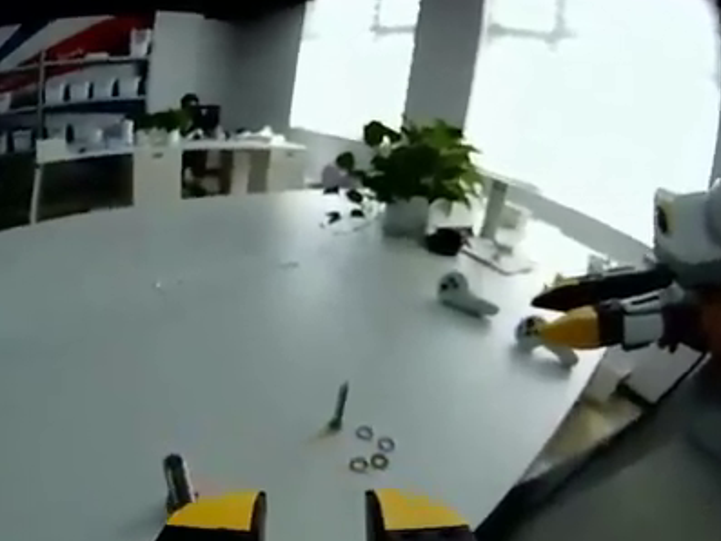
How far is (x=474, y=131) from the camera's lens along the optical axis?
275.2 centimetres

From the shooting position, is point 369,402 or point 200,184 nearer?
point 369,402

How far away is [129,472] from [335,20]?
4531 millimetres

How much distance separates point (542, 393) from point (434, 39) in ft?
9.762

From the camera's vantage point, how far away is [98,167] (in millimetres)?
4021

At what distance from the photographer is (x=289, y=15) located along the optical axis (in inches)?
163.00

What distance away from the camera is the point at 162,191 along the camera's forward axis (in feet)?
9.167

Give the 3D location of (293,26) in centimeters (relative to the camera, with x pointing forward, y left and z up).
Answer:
(413.2, 72.3, 313.3)

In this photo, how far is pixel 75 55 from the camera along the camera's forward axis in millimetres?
3577

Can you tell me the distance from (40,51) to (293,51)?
3488 millimetres

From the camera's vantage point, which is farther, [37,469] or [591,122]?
[591,122]

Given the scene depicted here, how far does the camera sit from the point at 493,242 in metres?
1.252

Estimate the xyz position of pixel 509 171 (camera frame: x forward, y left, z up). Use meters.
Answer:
(2.628, -1.099, 0.743)

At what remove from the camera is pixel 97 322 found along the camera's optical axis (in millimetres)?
465

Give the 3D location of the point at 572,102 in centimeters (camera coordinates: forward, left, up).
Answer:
(218.1, -147.8, 118.5)

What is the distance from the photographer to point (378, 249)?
3.194ft

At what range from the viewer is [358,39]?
3.503m

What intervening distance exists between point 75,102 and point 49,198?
137.2 cm

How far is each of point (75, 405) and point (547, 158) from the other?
9.248 ft

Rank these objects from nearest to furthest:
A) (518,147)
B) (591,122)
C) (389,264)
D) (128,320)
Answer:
(128,320)
(389,264)
(591,122)
(518,147)

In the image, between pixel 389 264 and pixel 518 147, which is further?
pixel 518 147

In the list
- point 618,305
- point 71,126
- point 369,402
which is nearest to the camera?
point 618,305

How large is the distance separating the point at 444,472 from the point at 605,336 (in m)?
0.224
